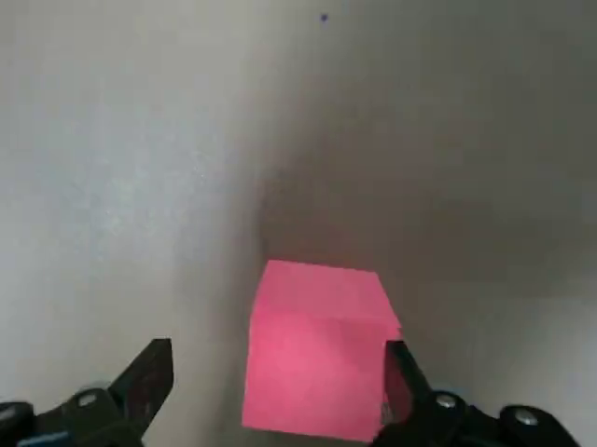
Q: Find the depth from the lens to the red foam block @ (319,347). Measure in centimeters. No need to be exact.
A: 15
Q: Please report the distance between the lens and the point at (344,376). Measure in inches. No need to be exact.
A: 6
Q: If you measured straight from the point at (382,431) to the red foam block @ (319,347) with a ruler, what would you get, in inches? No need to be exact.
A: 3
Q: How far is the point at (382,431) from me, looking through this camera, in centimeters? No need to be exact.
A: 8
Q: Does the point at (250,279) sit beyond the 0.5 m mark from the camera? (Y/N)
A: N
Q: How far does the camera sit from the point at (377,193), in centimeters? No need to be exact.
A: 19
